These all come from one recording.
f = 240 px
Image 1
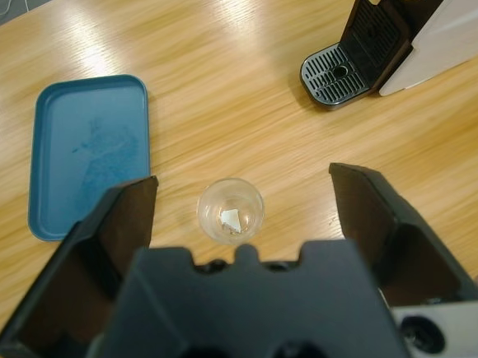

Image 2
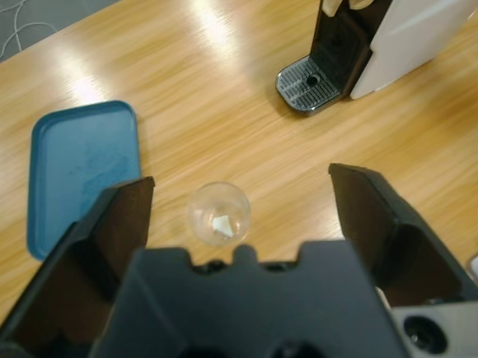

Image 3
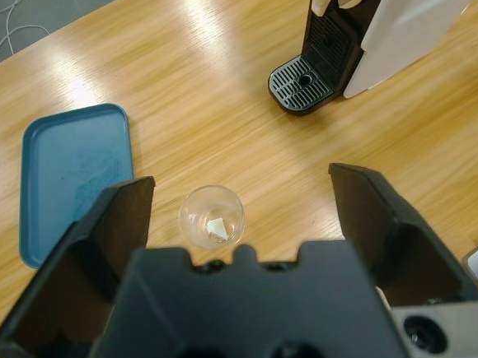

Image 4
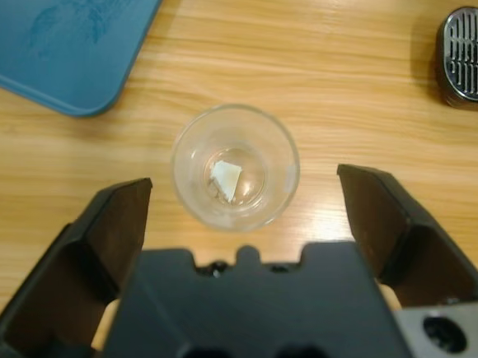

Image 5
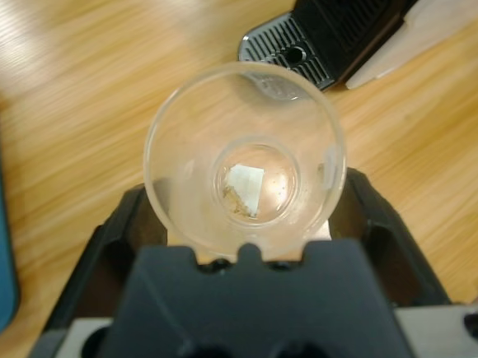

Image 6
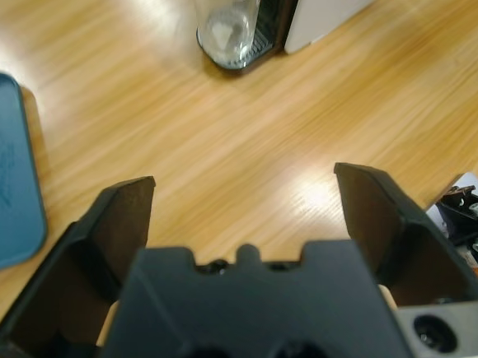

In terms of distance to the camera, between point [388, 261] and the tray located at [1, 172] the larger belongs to the tray located at [1, 172].
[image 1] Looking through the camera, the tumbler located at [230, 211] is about 33.6 cm away.
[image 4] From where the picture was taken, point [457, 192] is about 22.6 cm away.
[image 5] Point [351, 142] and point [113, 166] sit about 24.2 cm from each other.
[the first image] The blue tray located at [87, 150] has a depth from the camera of 36.8 cm.
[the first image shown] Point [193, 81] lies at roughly 38.7 cm from the camera.
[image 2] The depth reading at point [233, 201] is 34.1 cm.
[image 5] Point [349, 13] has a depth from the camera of 19.4 cm.
